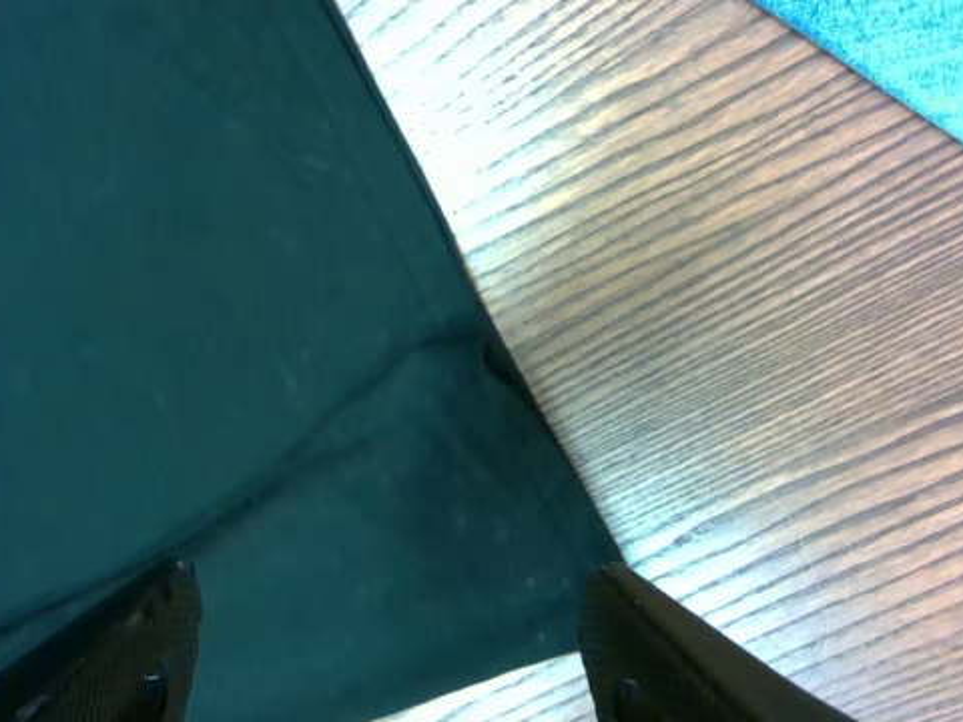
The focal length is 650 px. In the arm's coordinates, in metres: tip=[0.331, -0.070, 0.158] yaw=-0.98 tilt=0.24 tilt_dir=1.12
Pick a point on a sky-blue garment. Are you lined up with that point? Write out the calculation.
Sky-blue garment: at (943, 51)
Where the gripper would land: (442, 355)
Gap right in the picture ≈ 0.157 m
Gap up in the picture ≈ 0.107 m
Picture right, in the arm's axes = (cos(yaw), sin(yaw)) = (cos(-0.98), sin(-0.98)) = (0.557, -0.830)
Picture up, in the arm's axes = (-sin(yaw), cos(yaw)) = (0.830, 0.557)
Move = gap right · picture right + gap up · picture up = 0.157 · (0.557, -0.830) + 0.107 · (0.830, 0.557) = (0.176, -0.071) m
New position = tip + move = (0.331, -0.070) + (0.176, -0.071) = (0.507, -0.141) m
Distance to move = √(0.176² + (-0.071)²) = 0.190 m
Lined up (within 0.02 m)? 0.190 ≥ 0.02, so no
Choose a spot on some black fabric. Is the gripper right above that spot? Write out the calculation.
Black fabric: at (127, 349)
Where the gripper would land: (442, 355)
Gap right in the picture ≈ -0.133 m
Gap up in the picture ≈ -0.003 m
Picture right, in the arm's axes = (cos(yaw), sin(yaw)) = (cos(-0.98), sin(-0.98)) = (0.557, -0.830)
Picture up, in the arm's axes = (-sin(yaw), cos(yaw)) = (0.830, 0.557)
Move = gap right · picture right + gap up · picture up = -0.133 · (0.557, -0.830) + (-0.003) · (0.830, 0.557) = (-0.077, 0.109) m
New position = tip + move = (0.331, -0.070) + (-0.077, 0.109) = (0.254, 0.039) m
Distance to move = √((-0.077)² + 0.109²) = 0.133 m
Lined up (within 0.02 m)? 0.133 ≥ 0.02, so no
